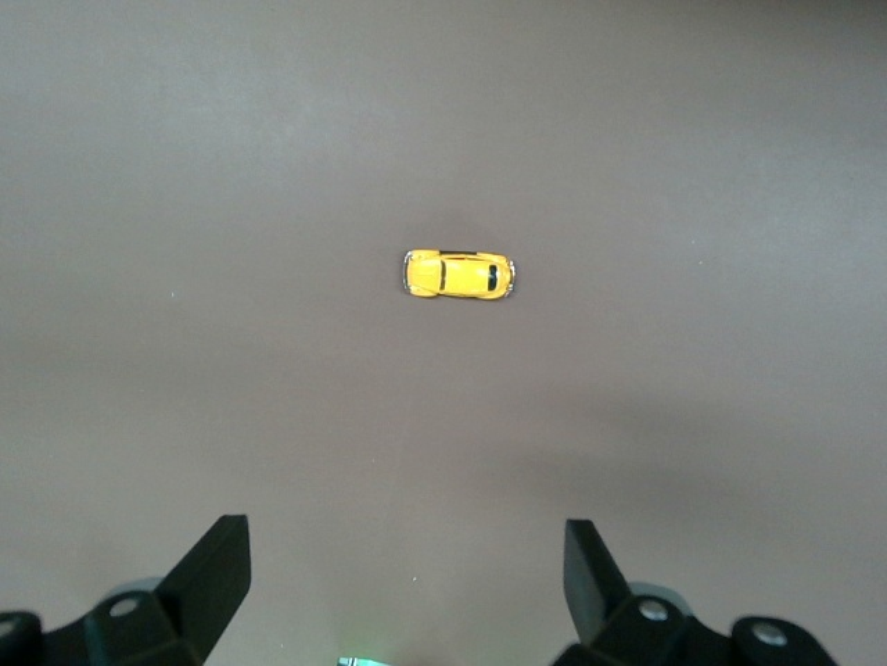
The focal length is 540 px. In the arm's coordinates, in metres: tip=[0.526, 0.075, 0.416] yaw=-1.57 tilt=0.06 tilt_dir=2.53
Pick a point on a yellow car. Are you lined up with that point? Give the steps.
Yellow car: at (433, 271)
Spot straight below the gripper: (447, 325)
Gap right in the picture ~ -0.012 m
Gap up in the picture ~ 0.060 m
Picture right, in the arm's axes = (cos(yaw), sin(yaw)) = (cos(-1.57), sin(-1.57)) = (0.001, -1.000)
Picture up, in the arm's axes = (-sin(yaw), cos(yaw)) = (1.000, 0.001)
Move = gap right * picture right + gap up * picture up = -0.012 * (0.001, -1.000) + 0.060 * (1.000, 0.001) = (0.060, 0.012) m
Goal = tip + move = (0.526, 0.075) + (0.060, 0.012) = (0.586, 0.087) m
Distance to move = sqrt(0.060**2 + 0.012**2) = 0.061 m
Lined up (within 0.02 m)? 0.061 >= 0.02, so no
